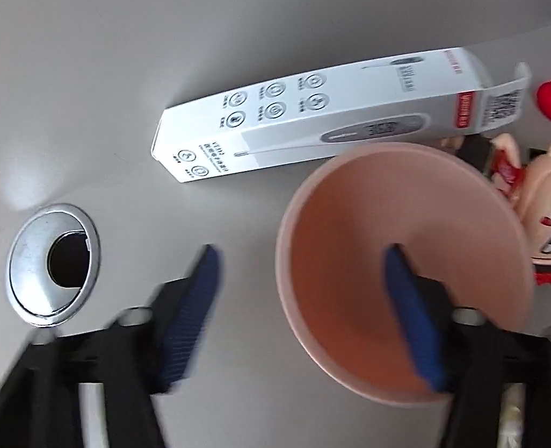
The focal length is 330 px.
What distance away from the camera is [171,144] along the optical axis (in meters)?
0.14

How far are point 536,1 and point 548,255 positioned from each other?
0.30 m

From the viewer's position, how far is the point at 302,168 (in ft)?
0.55

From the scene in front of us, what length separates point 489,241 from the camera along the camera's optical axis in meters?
0.11

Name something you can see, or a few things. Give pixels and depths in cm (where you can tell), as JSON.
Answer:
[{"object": "metal cable grommet", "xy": [51, 264]}, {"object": "grey desk", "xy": [247, 426], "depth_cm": 11.6}, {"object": "white box", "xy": [339, 114], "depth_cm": 12.5}, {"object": "pink bowl", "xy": [409, 211], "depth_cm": 12.3}]

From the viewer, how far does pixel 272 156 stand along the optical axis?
150mm

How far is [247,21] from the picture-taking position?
0.13 metres

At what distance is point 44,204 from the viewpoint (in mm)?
158

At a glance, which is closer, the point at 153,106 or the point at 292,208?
the point at 292,208

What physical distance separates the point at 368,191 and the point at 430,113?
0.139 feet

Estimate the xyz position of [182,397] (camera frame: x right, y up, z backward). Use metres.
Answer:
(-0.039, -0.073, -0.121)

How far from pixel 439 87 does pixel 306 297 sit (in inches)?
3.70

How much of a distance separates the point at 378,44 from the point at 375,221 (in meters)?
0.13

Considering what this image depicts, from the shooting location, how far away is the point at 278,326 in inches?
5.31

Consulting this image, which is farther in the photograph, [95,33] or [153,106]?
[153,106]

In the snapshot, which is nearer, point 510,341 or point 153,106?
point 510,341

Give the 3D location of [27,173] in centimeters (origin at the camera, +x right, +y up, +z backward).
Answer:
(-13.1, 2.0, -13.7)

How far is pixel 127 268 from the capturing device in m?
0.14
